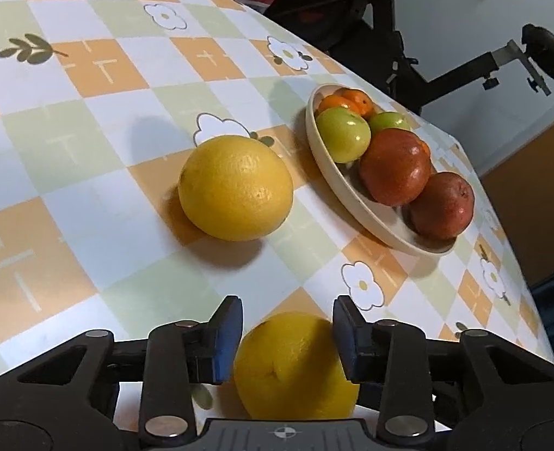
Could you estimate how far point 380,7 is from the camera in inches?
45.58

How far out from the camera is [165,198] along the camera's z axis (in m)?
0.22

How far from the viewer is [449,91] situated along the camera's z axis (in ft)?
3.74

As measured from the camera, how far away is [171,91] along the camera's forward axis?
0.27 m

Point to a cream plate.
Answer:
(363, 202)

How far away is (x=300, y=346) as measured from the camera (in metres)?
0.15

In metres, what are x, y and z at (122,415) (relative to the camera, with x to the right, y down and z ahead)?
(-0.061, 0.075, 0.140)

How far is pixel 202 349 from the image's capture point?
0.342 feet

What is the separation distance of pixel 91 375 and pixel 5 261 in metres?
0.10

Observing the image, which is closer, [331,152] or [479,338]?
[479,338]

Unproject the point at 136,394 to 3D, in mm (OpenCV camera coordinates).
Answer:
(-58, 70, 151)

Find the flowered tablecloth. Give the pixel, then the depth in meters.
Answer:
[23,104], 0.185 meters

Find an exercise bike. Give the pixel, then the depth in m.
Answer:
(383, 5), 1.151 m

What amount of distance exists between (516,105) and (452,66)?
0.28 meters

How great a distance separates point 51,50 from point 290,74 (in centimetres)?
24.6

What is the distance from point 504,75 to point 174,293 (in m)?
1.47

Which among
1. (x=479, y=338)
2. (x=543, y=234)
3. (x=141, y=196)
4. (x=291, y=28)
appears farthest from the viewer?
(x=291, y=28)

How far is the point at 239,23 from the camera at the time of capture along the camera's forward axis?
0.40 meters

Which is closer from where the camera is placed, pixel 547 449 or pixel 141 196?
pixel 547 449

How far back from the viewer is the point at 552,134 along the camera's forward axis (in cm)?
75.5
